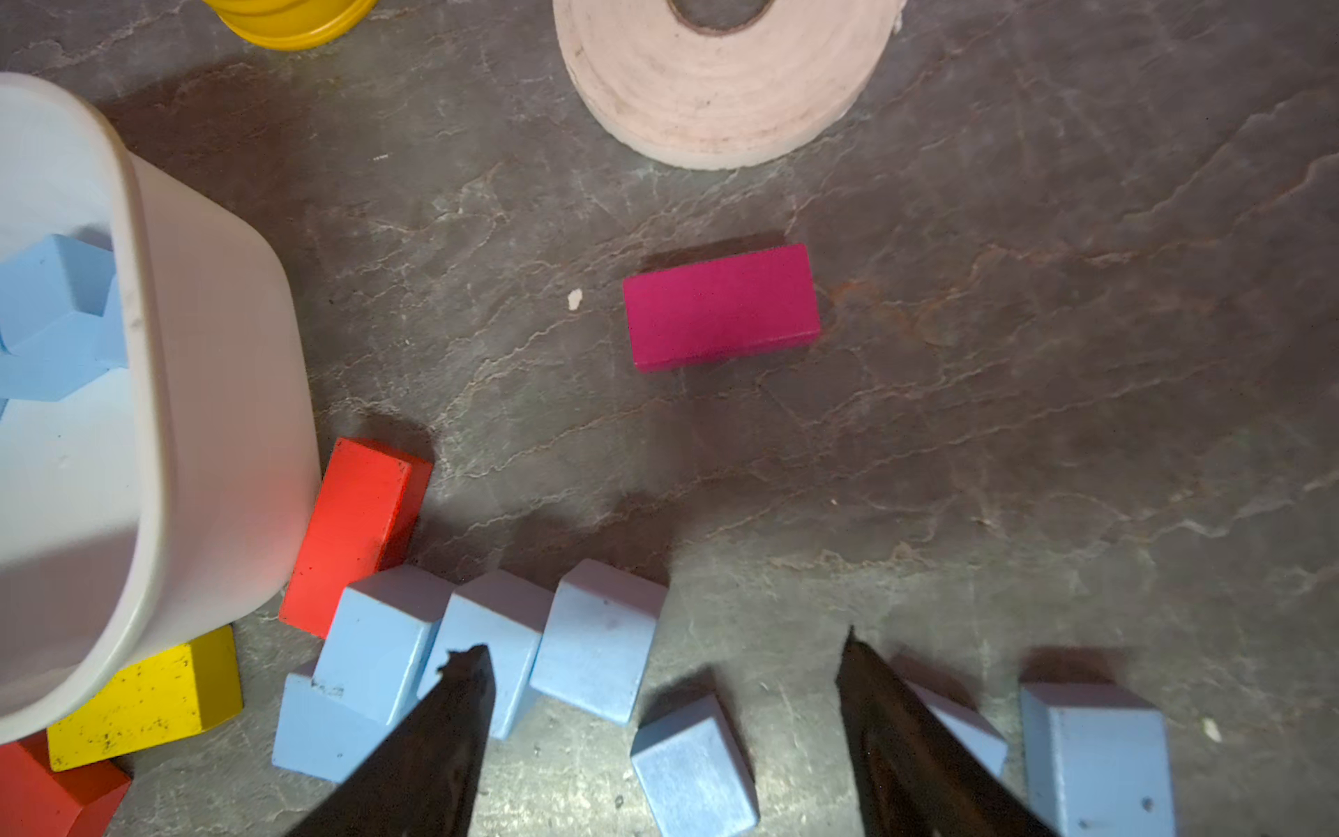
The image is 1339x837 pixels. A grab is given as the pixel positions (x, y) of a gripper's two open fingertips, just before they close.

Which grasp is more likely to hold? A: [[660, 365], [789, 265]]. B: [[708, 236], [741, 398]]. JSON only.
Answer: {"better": "B", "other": "too_narrow"}

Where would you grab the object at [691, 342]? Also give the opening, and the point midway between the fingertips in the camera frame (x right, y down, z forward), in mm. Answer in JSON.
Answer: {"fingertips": [[707, 241], [730, 395]], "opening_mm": 51, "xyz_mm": [20, -30, 161]}

